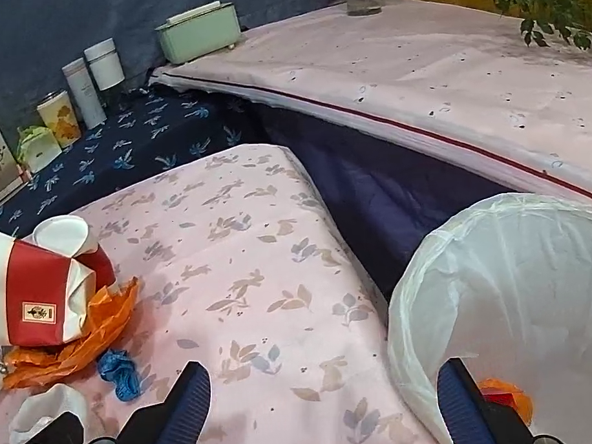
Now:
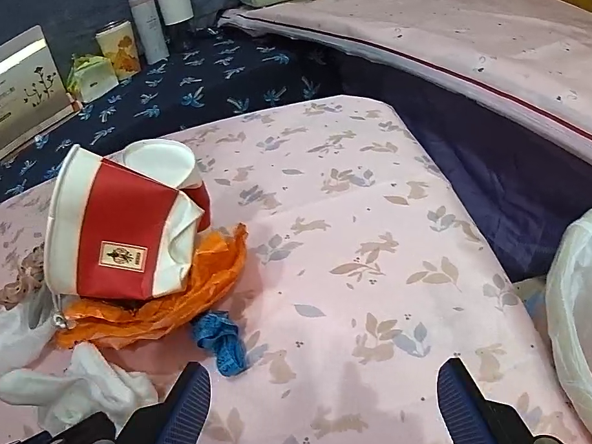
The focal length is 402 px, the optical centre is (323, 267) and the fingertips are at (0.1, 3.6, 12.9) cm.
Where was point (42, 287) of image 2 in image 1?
out of view
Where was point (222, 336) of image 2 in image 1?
[119, 369]
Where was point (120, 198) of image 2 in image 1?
[30, 269]
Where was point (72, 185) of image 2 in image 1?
out of view
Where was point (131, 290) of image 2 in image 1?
[48, 338]
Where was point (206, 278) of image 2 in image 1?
[99, 324]
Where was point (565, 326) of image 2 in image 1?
[400, 333]
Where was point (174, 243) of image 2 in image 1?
[71, 300]
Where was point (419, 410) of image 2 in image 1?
[269, 419]
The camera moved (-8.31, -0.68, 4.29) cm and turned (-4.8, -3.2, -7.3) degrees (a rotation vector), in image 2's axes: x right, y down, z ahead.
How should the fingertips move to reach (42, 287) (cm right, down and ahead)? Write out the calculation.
Match in image 1: out of view, so can't triangulate
Depth by eye ≈ 25.8 cm
Right of the camera ≈ -22.1 cm
Down from the camera ≈ 1.6 cm
Offset = (right, down, depth) − fingertips = (-22.1, 1.6, 25.8) − (0.1, 3.6, 12.9) = (-22.2, -2.0, 12.9) cm
If I closed now, would that point be between the fingertips? no
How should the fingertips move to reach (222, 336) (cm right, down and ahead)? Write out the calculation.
Match in image 1: (119, 369)
Lens distortion: too large to triangulate
Depth by eye ≈ 23.5 cm
Right of the camera ≈ -6.2 cm
Down from the camera ≈ 4.1 cm
Offset = (right, down, depth) − fingertips = (-6.2, 4.1, 23.5) − (0.1, 3.6, 12.9) = (-6.3, 0.5, 10.6) cm
If I closed now, would that point be between the fingertips? no
